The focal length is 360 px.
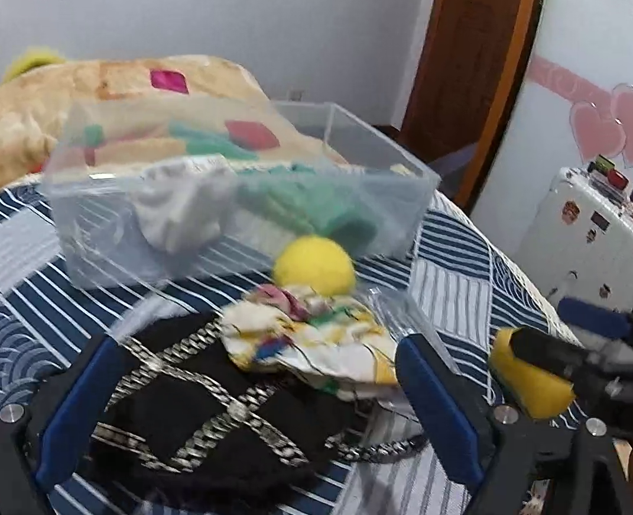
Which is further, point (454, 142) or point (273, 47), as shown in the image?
point (454, 142)

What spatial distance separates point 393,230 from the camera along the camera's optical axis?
27.0 cm

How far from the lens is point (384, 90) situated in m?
2.156

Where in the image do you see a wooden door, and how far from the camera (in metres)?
(471,3), 1.583 metres

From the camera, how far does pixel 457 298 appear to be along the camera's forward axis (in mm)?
270

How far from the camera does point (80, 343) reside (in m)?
0.161

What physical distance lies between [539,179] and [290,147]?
1.142 meters

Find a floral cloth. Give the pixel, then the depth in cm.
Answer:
(311, 341), 14.5 cm

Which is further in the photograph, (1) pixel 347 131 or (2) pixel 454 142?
(2) pixel 454 142

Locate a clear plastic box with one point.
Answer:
(376,186)

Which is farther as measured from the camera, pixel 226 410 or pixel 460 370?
pixel 460 370

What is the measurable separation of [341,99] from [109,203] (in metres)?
2.088

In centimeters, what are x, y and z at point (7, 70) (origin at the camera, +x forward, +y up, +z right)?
(87.7, 72.0, -115.7)

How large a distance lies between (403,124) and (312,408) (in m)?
2.437

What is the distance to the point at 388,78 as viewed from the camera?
2.107 metres

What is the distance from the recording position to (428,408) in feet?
0.294

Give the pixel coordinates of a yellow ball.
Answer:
[314, 260]

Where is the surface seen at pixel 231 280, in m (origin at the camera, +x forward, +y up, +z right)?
(0.228, -0.015, -0.054)

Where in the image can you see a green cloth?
(299, 204)

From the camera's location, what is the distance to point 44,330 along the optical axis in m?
0.156

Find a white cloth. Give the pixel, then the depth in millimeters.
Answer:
[181, 207], 180 millimeters

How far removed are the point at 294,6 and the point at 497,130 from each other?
1.097 m

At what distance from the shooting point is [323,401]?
0.450 ft
